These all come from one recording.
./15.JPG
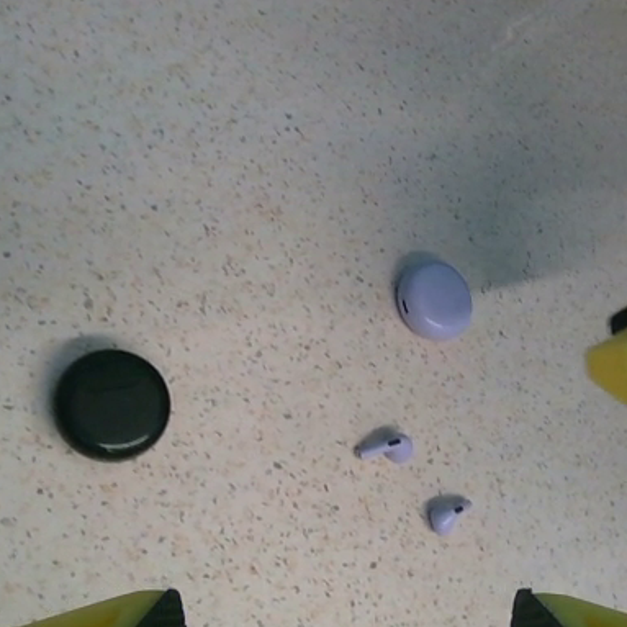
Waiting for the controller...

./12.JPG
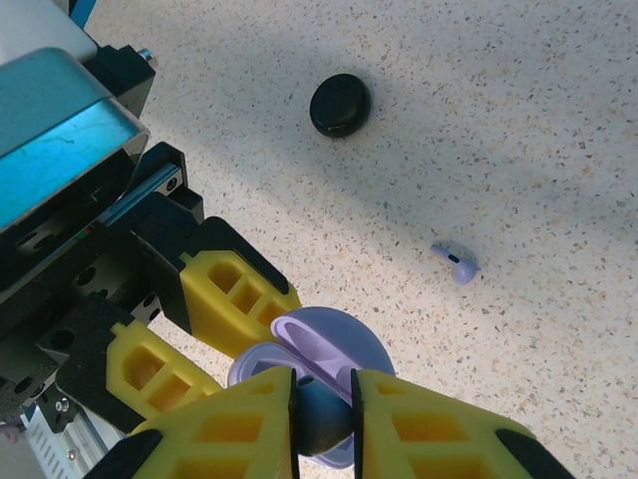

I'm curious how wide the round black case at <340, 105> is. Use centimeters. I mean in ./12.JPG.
Approximately 4.8 centimeters.

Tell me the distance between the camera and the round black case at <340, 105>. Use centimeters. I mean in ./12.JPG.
It's about 29.2 centimeters away.

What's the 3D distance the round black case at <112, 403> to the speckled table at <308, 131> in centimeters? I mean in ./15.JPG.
Approximately 21.1 centimeters.

